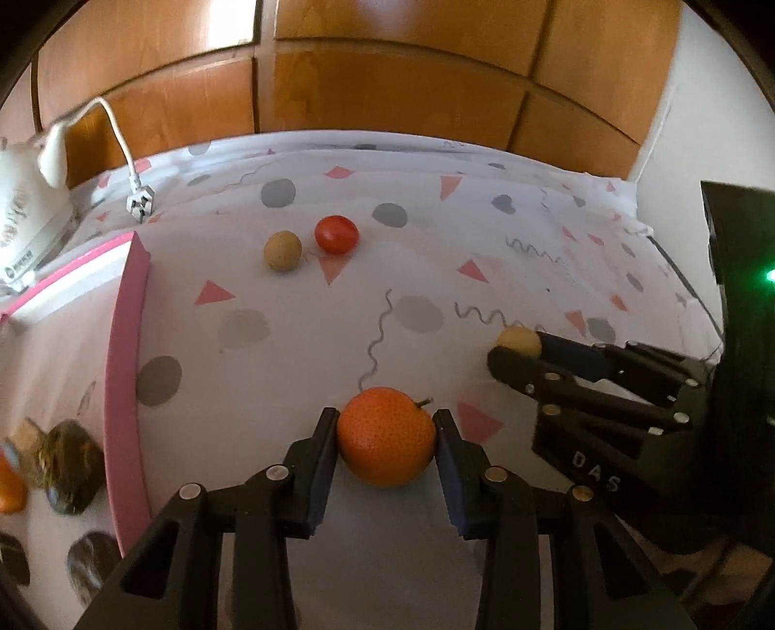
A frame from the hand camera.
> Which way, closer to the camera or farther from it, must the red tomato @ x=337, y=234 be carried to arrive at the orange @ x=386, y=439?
closer
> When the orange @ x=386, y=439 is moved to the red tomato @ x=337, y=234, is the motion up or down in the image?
up
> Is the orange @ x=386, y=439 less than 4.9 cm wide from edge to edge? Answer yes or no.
Yes.
